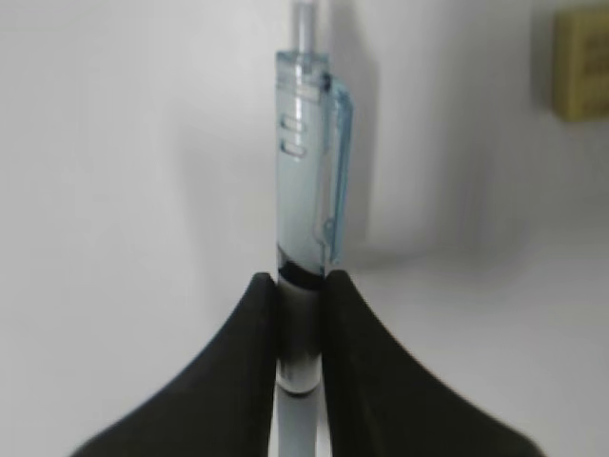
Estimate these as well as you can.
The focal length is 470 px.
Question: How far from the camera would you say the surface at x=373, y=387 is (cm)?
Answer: Somewhere near 7.1cm.

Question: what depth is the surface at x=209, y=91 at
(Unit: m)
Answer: That's 0.116m.

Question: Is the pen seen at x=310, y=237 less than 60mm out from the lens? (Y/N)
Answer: N

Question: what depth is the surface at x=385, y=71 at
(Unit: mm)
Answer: It's roughly 109mm from the lens.

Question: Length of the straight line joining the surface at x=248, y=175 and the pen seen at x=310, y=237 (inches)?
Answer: Around 1.4in, point to point.

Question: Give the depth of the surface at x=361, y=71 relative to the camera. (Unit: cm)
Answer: Estimated at 10.9cm.

